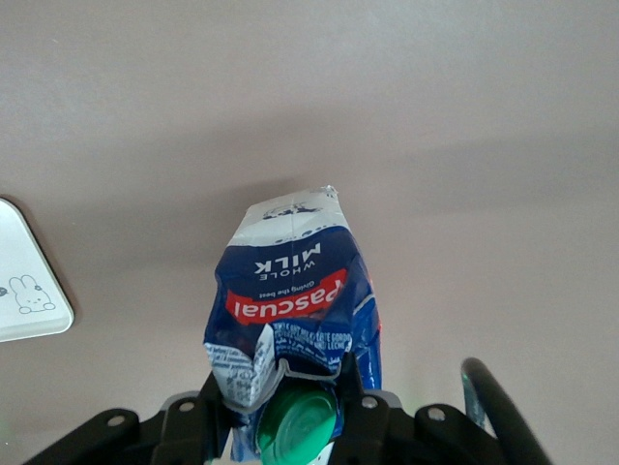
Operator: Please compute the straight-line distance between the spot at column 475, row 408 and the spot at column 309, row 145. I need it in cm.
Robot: 38.4
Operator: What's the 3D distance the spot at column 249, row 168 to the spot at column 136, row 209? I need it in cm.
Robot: 16.4
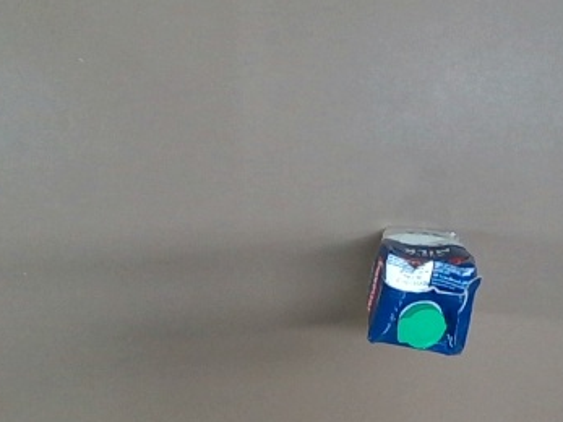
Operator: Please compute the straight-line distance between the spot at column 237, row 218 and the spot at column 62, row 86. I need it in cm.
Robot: 21.4
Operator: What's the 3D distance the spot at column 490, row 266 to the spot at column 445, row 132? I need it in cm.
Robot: 14.2
